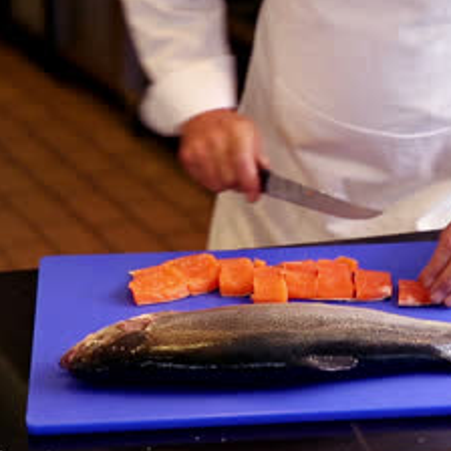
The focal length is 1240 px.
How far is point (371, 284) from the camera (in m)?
1.426
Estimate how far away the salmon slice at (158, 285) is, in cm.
141.3
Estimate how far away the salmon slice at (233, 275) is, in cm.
142.4
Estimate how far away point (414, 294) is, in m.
1.417
